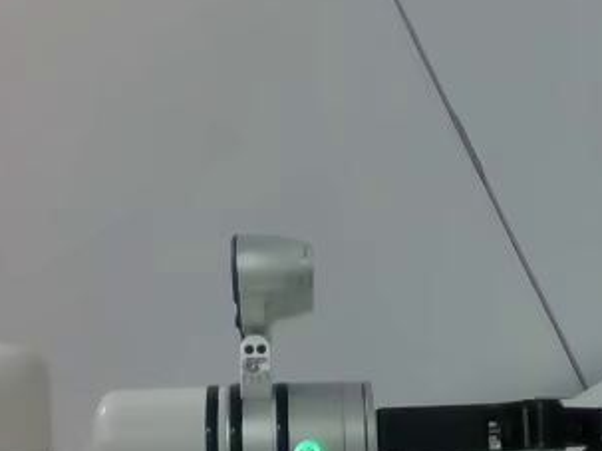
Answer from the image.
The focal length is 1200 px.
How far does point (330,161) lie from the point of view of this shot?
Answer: Around 85.8 cm
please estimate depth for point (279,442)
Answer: Around 56.8 cm
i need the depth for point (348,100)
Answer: Around 85.5 cm
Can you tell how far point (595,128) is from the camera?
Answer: Around 88.4 cm
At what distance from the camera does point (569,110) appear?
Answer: Around 87.9 cm
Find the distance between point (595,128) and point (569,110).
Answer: Around 2.5 cm
